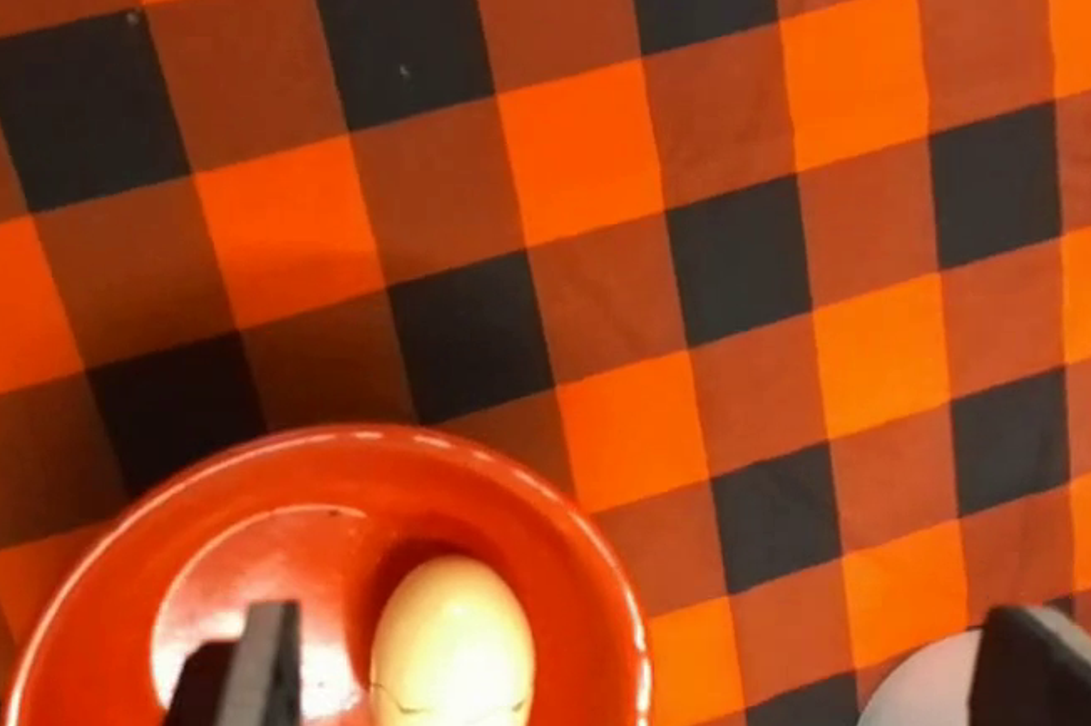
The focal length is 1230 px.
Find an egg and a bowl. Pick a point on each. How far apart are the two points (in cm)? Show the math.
Egg: at (452, 688), depth ≈ 31.9 cm
Bowl: at (579, 688), depth ≈ 33.6 cm
Gap across the image ≈ 3.6 cm
Depth gap = 33.6 − 31.9 = 1.7 cm
Total distance = √(gap across the image² + depth gap²) = √(3.6² + 1.7²) = 4.0 cm
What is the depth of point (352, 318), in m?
0.326
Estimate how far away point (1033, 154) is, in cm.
35.8
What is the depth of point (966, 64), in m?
0.344
